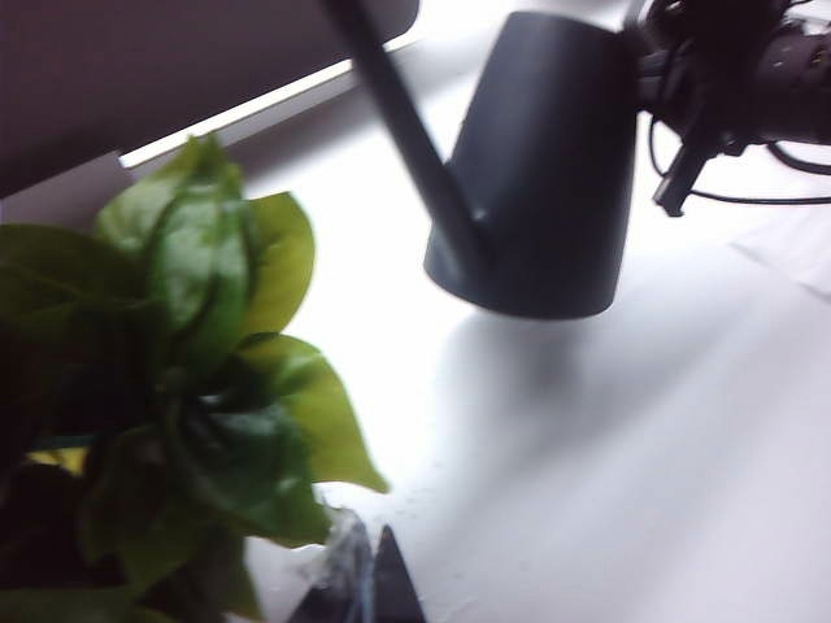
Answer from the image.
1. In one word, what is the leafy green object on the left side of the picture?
Plant
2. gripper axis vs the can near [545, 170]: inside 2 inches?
no
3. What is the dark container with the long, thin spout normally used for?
It is normally used for watering plants.
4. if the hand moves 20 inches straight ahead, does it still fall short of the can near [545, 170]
no
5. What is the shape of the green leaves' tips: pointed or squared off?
Pointed
